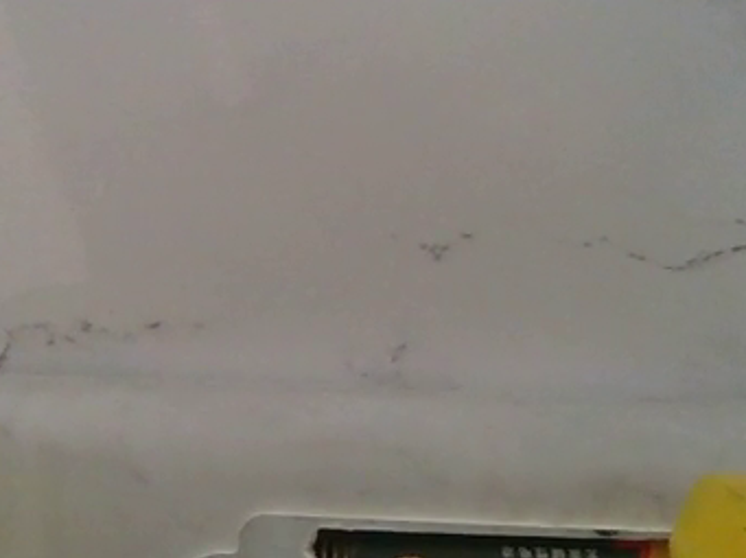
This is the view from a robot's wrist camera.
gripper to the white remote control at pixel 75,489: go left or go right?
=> Left
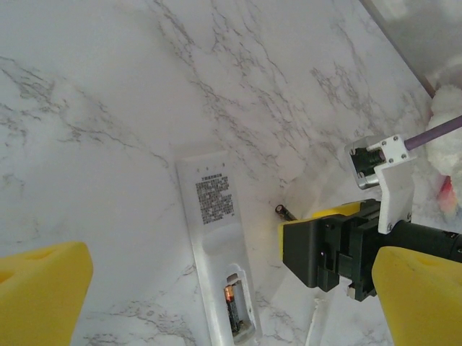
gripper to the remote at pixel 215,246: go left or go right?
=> Left
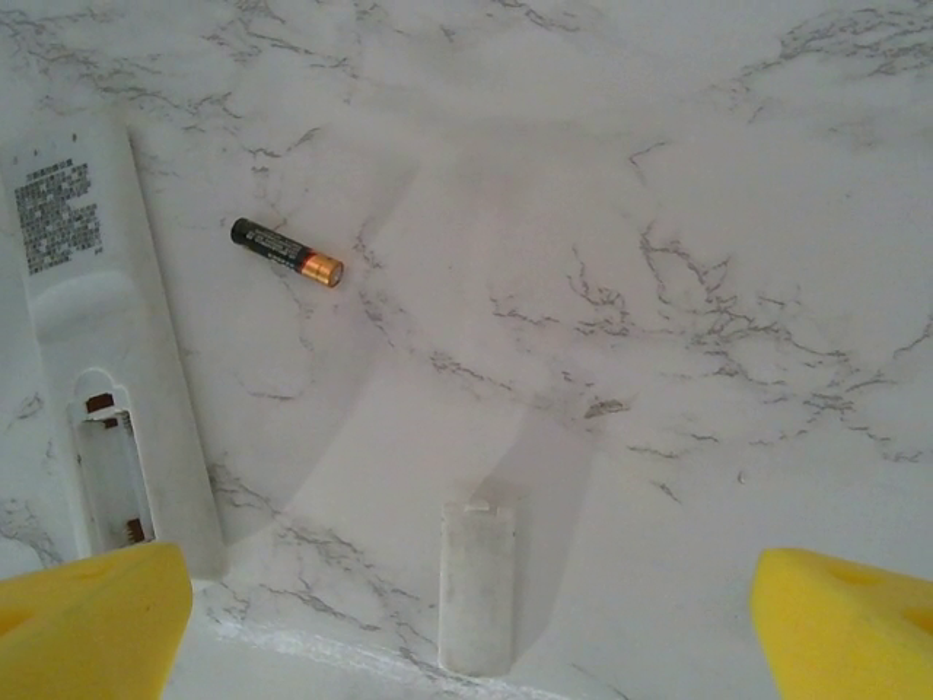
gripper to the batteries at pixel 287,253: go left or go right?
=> Left
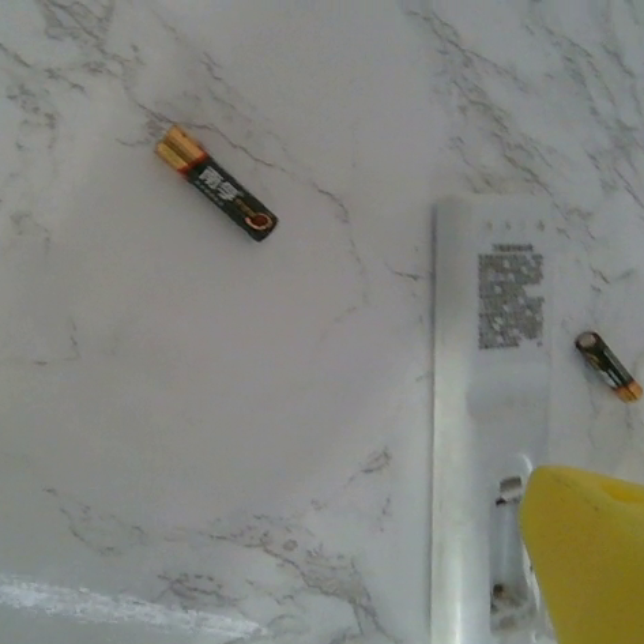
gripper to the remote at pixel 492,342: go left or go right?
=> Right
